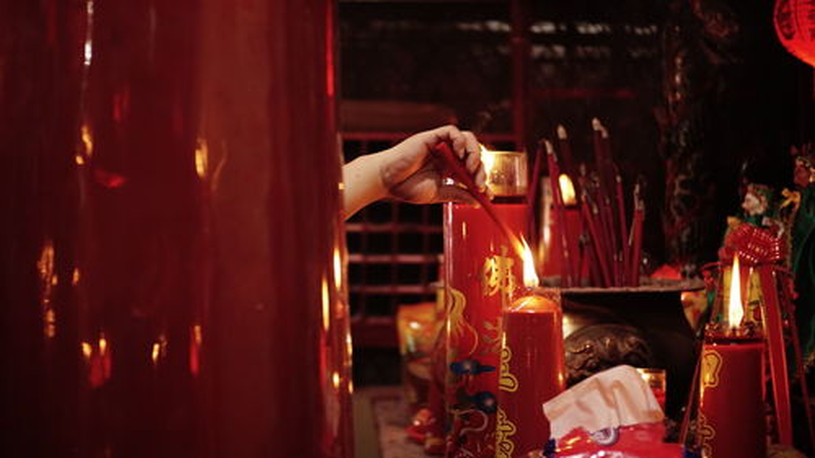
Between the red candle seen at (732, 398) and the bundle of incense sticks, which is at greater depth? the bundle of incense sticks
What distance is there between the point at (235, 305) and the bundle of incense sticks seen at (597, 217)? 1.01 meters
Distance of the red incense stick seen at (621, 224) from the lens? 1.87 meters
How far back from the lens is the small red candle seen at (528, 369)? 1.48 meters
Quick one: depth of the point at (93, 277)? 0.93 meters
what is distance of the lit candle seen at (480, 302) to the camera 1.65 meters
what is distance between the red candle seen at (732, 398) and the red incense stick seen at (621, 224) 0.39 meters
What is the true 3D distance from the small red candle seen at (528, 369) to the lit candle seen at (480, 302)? 0.19 meters
